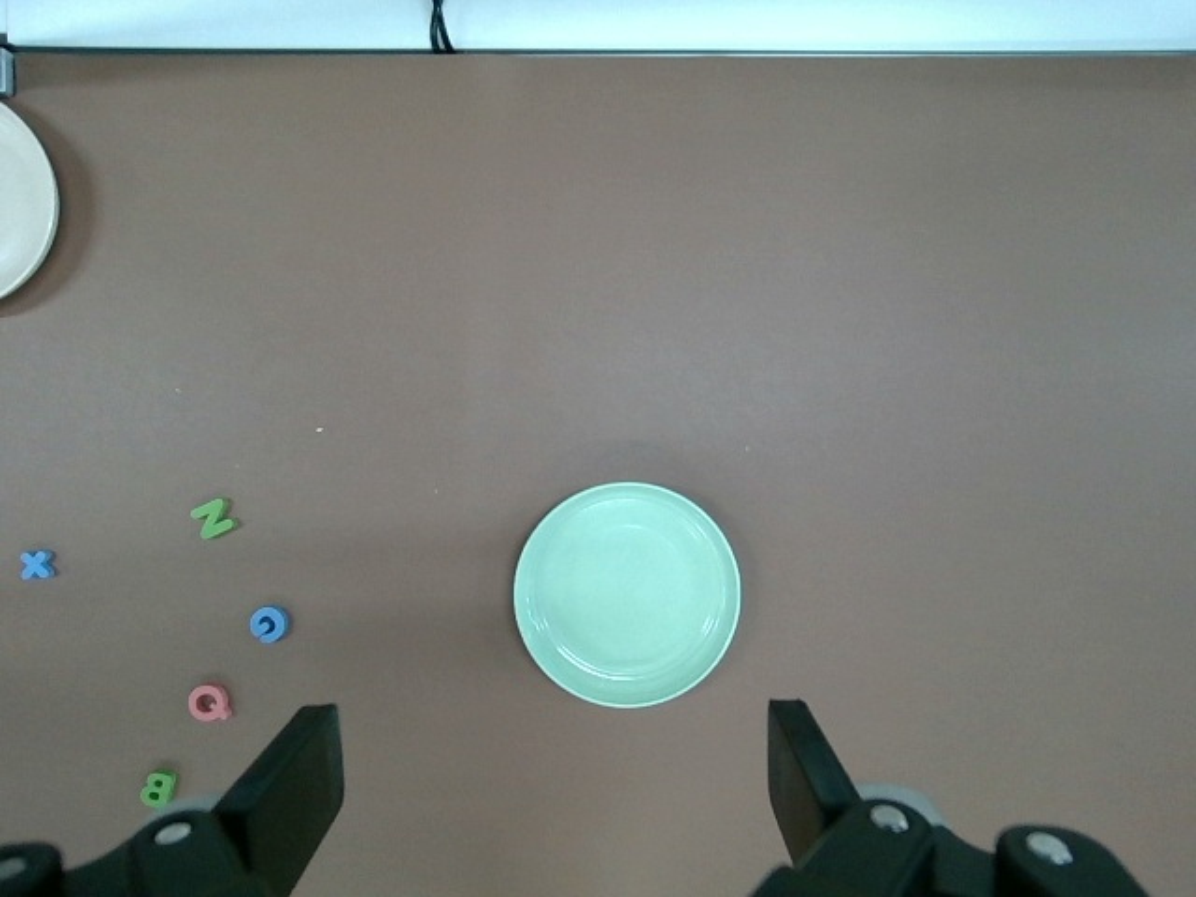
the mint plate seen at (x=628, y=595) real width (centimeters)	19.9
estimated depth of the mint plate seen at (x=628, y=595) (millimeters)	649
